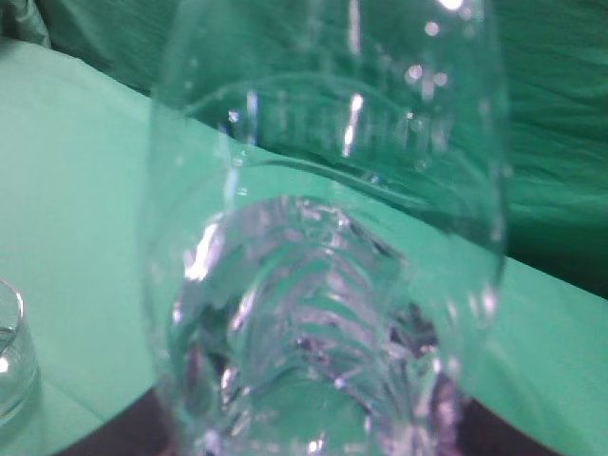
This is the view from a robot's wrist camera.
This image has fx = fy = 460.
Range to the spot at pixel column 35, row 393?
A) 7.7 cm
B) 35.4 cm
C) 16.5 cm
B) 35.4 cm

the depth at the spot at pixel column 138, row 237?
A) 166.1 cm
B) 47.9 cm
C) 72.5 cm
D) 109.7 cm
B) 47.9 cm

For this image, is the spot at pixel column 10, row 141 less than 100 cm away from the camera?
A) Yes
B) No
A) Yes

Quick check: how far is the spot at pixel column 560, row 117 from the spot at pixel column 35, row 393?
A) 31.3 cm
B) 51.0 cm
B) 51.0 cm

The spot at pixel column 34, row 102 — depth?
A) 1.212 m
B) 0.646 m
B) 0.646 m

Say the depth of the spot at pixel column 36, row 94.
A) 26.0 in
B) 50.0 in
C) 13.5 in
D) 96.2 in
A) 26.0 in

